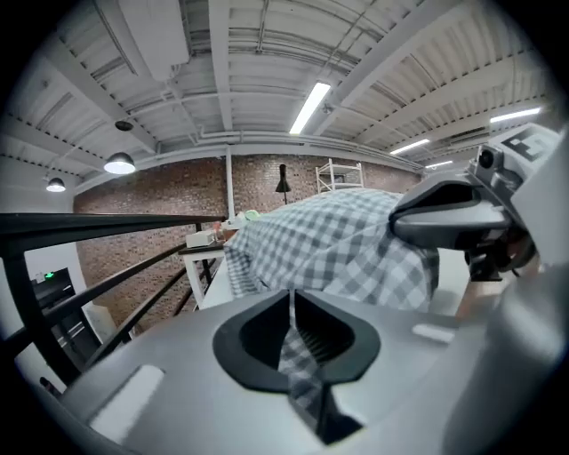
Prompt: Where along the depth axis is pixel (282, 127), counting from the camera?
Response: ~108.3 inches.

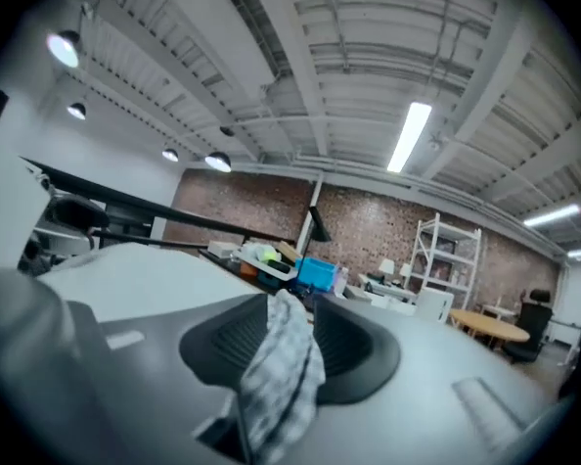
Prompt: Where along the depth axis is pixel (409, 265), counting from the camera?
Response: ~72.7 inches.

